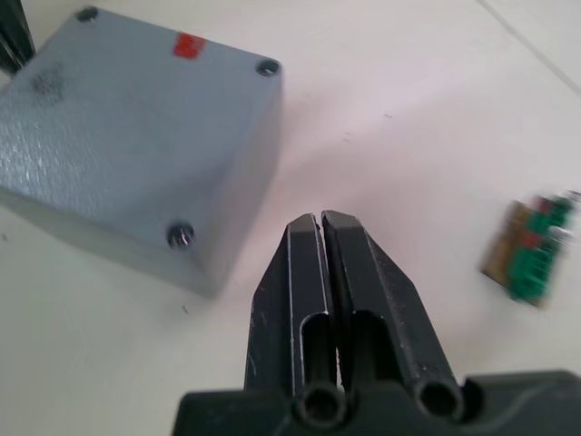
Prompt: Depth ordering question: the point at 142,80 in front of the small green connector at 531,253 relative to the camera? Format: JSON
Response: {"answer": true}

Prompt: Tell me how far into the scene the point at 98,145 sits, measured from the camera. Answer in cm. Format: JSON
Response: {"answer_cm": 9.6}

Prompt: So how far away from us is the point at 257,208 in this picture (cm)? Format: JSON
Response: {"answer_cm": 14.8}

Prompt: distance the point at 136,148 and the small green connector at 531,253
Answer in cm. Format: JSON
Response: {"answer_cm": 14.4}

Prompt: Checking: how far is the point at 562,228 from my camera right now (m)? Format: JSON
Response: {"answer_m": 0.138}

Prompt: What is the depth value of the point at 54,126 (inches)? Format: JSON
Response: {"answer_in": 3.9}

